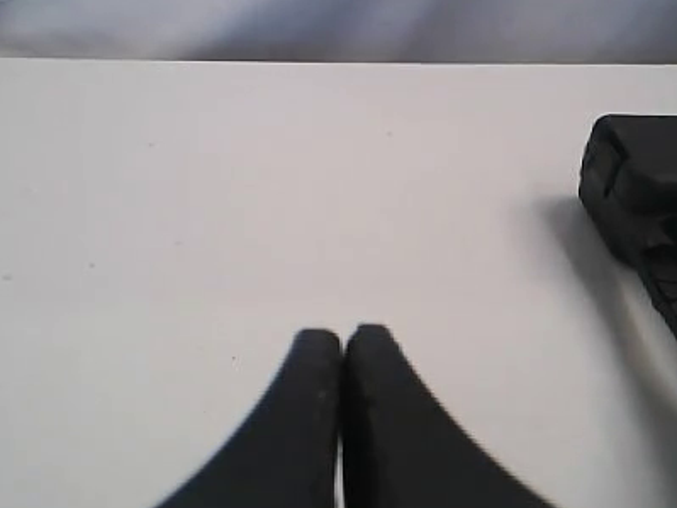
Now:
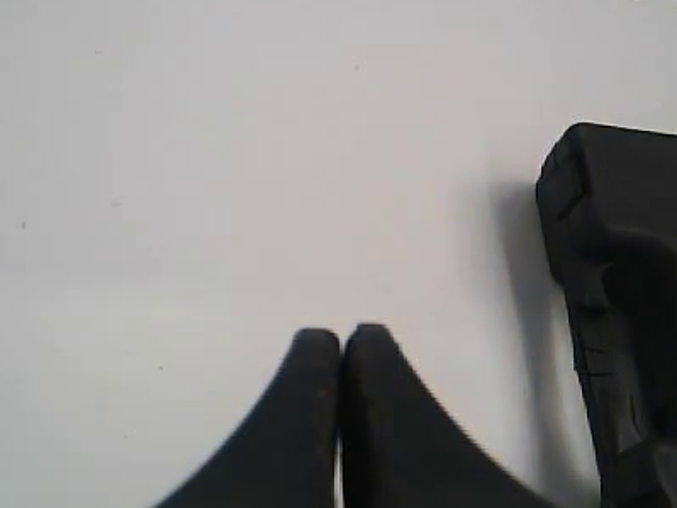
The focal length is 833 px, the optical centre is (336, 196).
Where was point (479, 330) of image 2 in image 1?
[550, 305]
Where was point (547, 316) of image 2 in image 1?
[616, 288]
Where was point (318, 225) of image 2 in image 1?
[373, 242]
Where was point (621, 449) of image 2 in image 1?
out of view
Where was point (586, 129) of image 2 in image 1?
[612, 118]
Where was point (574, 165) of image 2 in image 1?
[608, 144]
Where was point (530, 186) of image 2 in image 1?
[573, 195]
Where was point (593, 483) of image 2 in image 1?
out of view
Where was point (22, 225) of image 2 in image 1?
[92, 268]
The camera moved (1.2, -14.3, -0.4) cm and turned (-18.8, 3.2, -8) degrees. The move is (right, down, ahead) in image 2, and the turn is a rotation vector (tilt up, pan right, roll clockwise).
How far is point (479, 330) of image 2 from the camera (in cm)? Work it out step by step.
Same point in image 1: (550, 305)
Lens distortion: small
With the camera's turn undone = (550, 305) rotated by (18.8, -3.2, 8) degrees = (504, 56)
Disparity in y = 56 − 330 = -274 px
Pixels from centre = 56 − 196 = -140 px
Depth = (focal length × move down − pixels from centre × move ahead) ÷ disparity = (833 × (-14.3) − (-140) × (-0.4)) ÷ (-274) = (-11911.9 − 56) ÷ (-274) = -11967.9 ÷ (-274) = 43.7 cm
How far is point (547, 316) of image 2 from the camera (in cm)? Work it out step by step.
Same point in image 1: (616, 288)
Lens distortion: small
With the camera's turn undone = (616, 288) rotated by (18.8, -3.2, 8) degrees = (571, 48)
Disparity in y = 48 − 316 = -268 px
Pixels from centre = 48 − 196 = -148 px
Depth = (focal length × move down − pixels from centre × move ahead) ÷ disparity = (833 × (-14.3) − (-148) × (-0.4)) ÷ (-268) = (-11911.9 − 59.2) ÷ (-268) = -11971.1 ÷ (-268) = 44.7 cm
